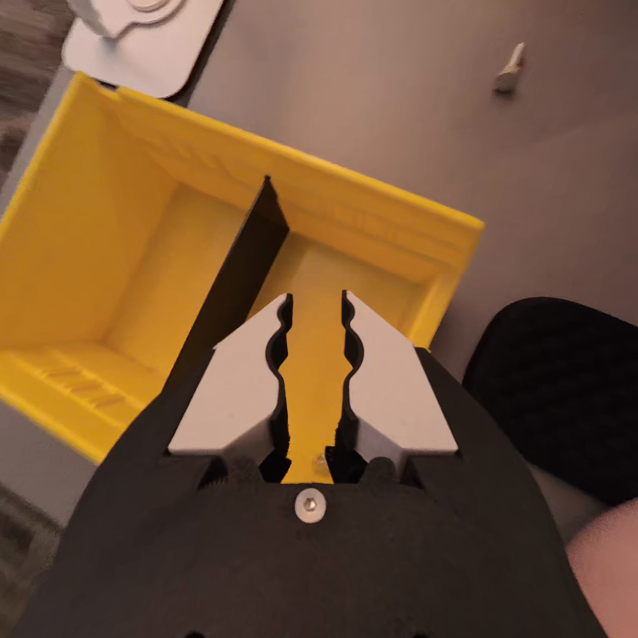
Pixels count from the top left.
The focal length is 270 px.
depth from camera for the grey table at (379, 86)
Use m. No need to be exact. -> About 0.26 m from the camera.
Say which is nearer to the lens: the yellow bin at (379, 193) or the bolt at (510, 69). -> Going with the yellow bin.
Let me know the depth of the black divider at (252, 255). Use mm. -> 214 mm from the camera.
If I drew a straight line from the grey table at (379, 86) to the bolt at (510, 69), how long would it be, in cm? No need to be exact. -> ~11 cm
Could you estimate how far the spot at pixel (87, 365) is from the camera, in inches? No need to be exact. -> Approximately 9 in.
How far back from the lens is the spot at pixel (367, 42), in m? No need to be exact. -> Depth: 0.26 m.
